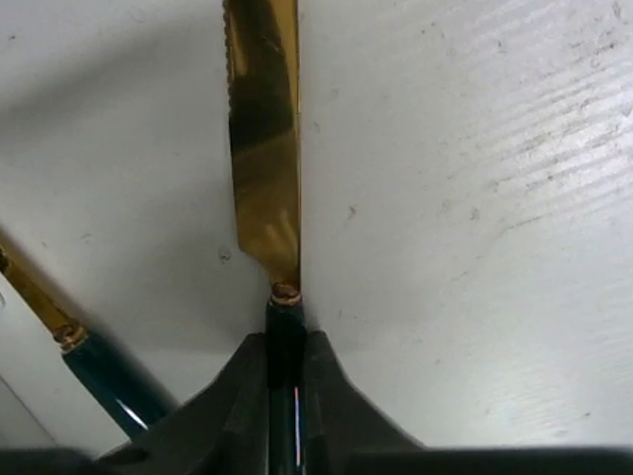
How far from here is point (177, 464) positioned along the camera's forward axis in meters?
0.07

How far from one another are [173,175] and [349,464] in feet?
0.34

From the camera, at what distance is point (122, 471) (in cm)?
6.3

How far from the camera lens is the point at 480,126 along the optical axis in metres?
0.12

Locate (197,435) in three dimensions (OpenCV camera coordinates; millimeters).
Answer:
(-17, 28, 81)

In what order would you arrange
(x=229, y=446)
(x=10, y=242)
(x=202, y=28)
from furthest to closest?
1. (x=10, y=242)
2. (x=202, y=28)
3. (x=229, y=446)

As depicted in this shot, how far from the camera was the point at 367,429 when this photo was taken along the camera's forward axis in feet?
0.27

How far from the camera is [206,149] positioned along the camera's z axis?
0.414 ft

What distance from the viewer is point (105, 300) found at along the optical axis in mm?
144

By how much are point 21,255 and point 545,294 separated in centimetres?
12.9

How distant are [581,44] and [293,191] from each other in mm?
65

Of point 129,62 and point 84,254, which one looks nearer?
point 129,62

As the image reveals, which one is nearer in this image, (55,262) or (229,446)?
(229,446)

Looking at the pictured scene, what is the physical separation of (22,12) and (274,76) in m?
0.05

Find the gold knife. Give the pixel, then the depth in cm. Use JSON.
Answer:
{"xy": [261, 136], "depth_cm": 12.2}

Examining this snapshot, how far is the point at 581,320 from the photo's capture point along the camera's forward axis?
0.471 feet

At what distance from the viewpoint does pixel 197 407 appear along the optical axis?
0.09 meters

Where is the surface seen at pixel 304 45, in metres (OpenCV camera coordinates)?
(-0.002, -0.038, 0.116)
